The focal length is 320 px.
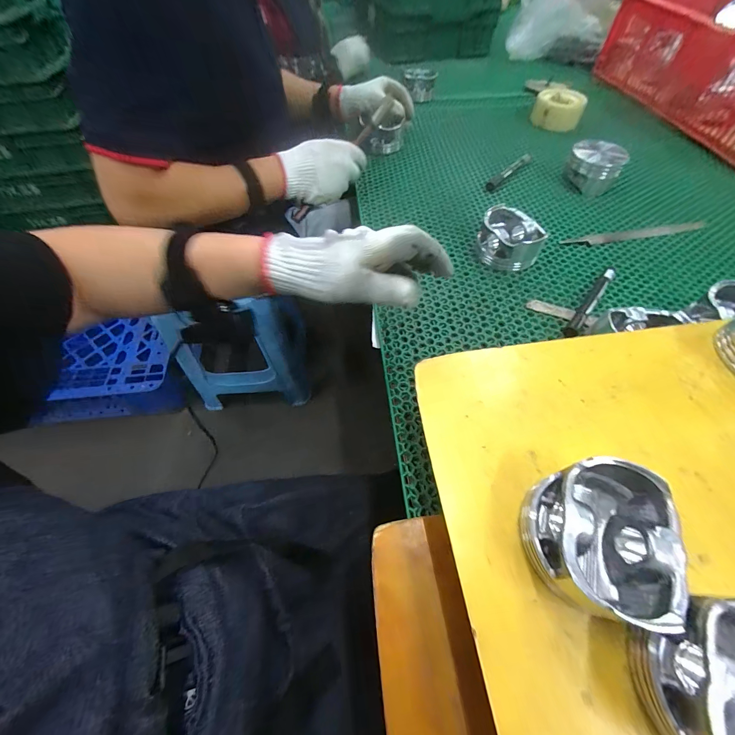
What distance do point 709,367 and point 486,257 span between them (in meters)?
0.270

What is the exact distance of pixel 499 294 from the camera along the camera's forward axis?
432 millimetres

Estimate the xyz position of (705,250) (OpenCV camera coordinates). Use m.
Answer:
(0.497, -0.172, 0.473)

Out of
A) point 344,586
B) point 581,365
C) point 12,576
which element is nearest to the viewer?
point 12,576

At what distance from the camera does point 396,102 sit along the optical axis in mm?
585

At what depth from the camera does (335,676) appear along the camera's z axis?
0.391 m

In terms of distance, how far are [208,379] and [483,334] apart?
79.6 centimetres

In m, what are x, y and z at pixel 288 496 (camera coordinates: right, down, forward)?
(-0.110, 0.180, 0.448)

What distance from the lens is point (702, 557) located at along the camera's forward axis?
0.220m

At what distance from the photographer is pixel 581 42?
34.16 inches

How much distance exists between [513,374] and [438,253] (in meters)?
0.128

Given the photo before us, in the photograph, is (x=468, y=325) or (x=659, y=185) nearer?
(x=468, y=325)

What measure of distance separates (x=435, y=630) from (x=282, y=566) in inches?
9.79

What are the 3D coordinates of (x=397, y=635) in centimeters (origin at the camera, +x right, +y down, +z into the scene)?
(2.2, 20.2, 24.2)

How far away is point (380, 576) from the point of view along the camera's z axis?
26.1 cm

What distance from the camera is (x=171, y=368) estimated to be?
0.997 metres

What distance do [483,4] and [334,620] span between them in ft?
4.745

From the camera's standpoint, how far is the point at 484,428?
0.269 metres

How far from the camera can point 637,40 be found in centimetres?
72.3

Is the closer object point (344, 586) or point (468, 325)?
point (468, 325)

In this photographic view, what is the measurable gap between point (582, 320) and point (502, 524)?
0.919 feet

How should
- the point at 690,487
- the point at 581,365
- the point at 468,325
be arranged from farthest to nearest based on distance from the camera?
the point at 468,325
the point at 581,365
the point at 690,487
